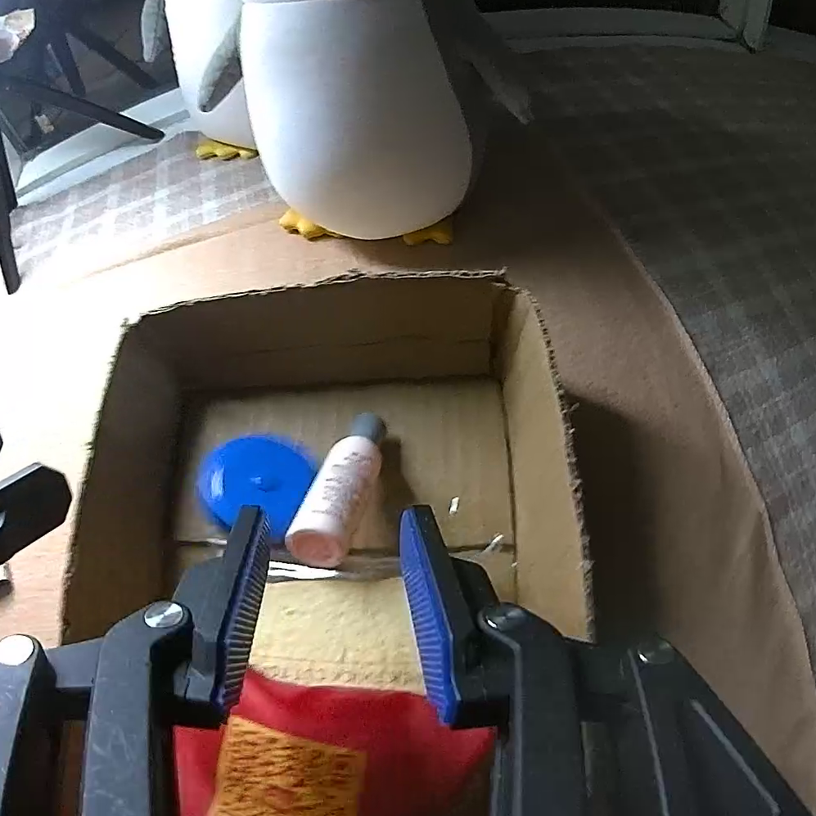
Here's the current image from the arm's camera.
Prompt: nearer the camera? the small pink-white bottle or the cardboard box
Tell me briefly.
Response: Should be the small pink-white bottle.

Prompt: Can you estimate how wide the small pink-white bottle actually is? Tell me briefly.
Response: That'd be about 22 mm.

